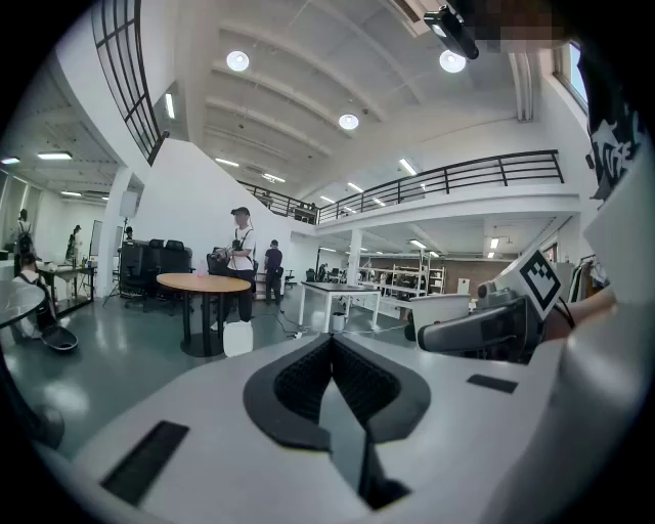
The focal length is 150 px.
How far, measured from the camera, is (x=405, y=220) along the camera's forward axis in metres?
3.371

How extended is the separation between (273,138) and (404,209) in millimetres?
5702

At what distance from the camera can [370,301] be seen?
14.367 feet

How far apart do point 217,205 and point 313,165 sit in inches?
209.68

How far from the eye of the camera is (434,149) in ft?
10.126

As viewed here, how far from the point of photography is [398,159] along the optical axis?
14.526 ft

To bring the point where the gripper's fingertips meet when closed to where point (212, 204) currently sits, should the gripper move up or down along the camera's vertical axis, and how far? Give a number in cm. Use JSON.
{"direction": "up", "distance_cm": 133.6}

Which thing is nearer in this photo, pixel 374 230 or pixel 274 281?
pixel 274 281

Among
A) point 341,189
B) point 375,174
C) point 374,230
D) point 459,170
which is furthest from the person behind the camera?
point 341,189

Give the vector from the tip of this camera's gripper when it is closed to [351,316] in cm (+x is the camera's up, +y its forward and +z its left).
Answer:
(-112.2, 306.0, -50.7)

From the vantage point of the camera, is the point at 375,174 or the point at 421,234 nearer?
the point at 421,234

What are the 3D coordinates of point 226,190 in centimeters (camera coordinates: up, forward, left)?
(165.5, 305.8, 234.4)

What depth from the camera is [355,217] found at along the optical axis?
14.480 ft

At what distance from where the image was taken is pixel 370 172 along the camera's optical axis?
19.132 feet

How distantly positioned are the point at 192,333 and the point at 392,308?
4.377 m

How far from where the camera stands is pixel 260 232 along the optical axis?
3.627m

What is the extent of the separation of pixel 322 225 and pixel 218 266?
3779mm

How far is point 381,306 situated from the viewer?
406.9 cm

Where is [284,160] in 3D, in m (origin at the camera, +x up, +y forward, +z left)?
(4.742, 6.331, 2.018)

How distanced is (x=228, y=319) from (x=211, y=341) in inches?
28.50

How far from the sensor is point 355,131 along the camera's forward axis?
4.692m

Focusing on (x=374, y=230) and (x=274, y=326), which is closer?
(x=274, y=326)

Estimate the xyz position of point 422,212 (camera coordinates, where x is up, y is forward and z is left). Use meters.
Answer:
(1.106, 3.068, -2.121)

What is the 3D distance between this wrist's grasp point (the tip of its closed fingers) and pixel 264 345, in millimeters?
1910

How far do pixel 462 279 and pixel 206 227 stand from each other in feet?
30.272

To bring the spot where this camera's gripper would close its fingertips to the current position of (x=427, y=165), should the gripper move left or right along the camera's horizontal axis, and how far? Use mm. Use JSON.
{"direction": "right", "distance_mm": 2598}

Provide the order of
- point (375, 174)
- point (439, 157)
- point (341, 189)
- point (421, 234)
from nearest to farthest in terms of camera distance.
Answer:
point (439, 157) → point (421, 234) → point (375, 174) → point (341, 189)
